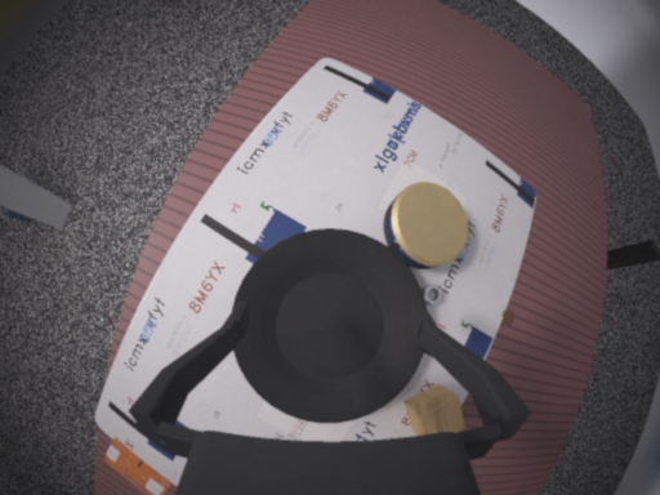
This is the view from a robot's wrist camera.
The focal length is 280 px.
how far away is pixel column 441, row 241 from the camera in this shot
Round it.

Close to 25 cm.

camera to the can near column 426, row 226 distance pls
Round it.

25 cm from the camera.

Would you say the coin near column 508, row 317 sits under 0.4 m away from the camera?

yes

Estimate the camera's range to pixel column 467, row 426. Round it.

That's 25 cm.

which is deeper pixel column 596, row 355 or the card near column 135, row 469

That would be pixel column 596, row 355.

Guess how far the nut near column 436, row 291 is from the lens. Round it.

Around 27 cm.

